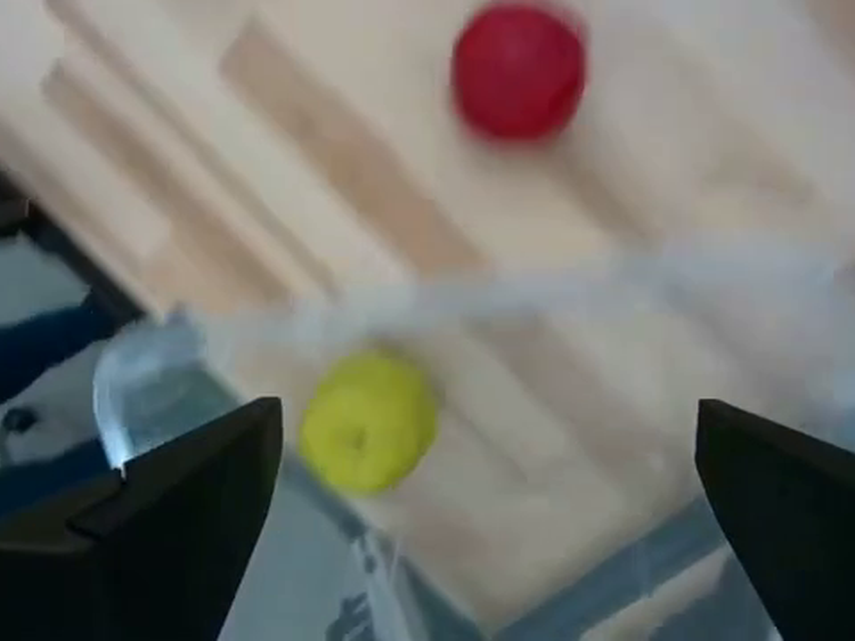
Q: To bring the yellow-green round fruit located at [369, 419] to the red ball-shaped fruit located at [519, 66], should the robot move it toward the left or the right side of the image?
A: right
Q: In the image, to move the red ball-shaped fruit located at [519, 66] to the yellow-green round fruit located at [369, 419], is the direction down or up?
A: down
